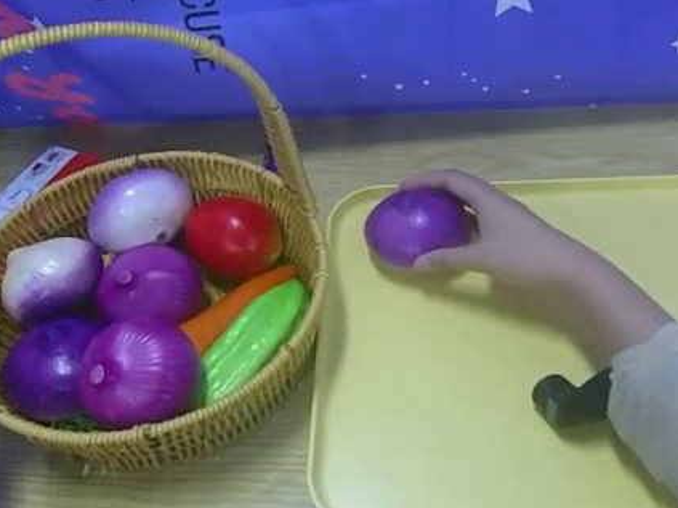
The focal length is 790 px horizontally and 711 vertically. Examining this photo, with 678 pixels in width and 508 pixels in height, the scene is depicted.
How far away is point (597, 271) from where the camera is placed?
493 mm

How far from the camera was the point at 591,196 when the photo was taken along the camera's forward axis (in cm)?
64.4

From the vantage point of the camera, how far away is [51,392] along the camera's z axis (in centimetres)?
52.3

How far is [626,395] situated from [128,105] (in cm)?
47.6

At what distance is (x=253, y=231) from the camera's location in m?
0.592

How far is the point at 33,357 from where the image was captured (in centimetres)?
52.3

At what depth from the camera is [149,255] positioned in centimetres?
55.9

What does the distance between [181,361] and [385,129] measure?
356mm

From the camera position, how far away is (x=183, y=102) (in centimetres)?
66.0

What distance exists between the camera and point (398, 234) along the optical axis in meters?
0.575

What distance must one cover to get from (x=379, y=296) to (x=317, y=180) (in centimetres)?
15.1

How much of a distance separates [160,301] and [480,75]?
32.7 centimetres

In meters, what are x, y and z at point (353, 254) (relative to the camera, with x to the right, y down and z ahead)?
(0.012, -0.001, 0.622)

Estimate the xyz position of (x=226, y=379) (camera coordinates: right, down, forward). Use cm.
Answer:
(-6.9, 8.5, 50.7)

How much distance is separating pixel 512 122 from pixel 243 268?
1.066 ft

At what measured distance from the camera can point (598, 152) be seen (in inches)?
27.08

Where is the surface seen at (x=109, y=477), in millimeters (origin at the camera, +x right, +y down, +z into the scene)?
(-147, 158, 540)
